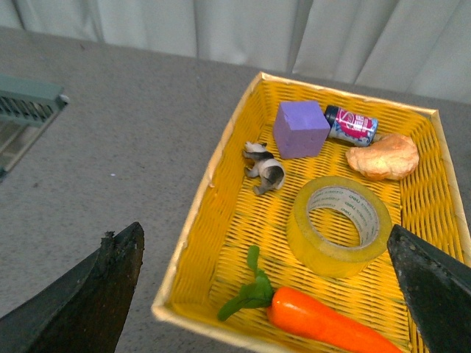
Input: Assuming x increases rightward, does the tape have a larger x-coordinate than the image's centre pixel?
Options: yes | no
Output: yes
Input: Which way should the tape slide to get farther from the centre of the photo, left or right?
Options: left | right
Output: right
